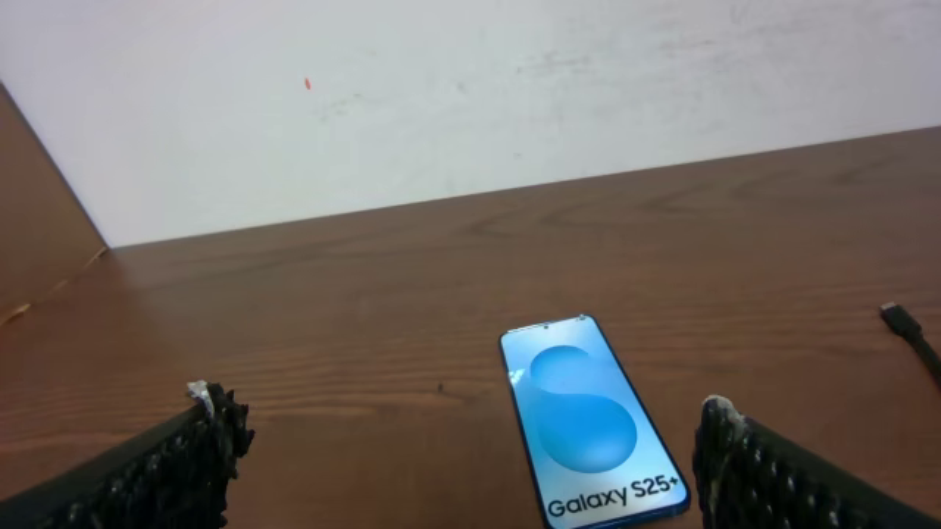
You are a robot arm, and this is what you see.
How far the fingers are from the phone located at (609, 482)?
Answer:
18.9 cm
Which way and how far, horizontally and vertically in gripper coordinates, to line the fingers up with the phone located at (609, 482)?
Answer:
right by 7.2 cm, down by 14.1 cm
